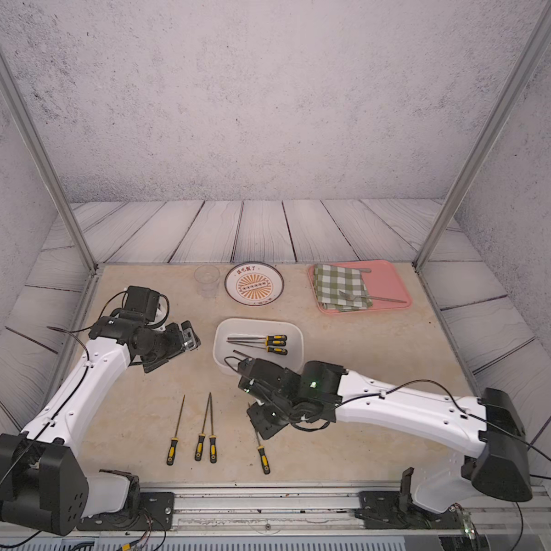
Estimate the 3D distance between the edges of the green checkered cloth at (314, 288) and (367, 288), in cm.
17.6
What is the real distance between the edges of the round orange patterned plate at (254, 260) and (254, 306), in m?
0.18
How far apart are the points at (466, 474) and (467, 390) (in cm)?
55.3
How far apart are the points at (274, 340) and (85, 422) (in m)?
0.63
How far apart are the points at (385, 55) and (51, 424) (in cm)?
97.1
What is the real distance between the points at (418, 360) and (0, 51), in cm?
129.6
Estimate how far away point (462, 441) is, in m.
0.43
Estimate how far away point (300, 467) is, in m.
0.81
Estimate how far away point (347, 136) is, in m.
0.93
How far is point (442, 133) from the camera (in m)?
0.92
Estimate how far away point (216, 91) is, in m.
0.85
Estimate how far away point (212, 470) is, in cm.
80.7
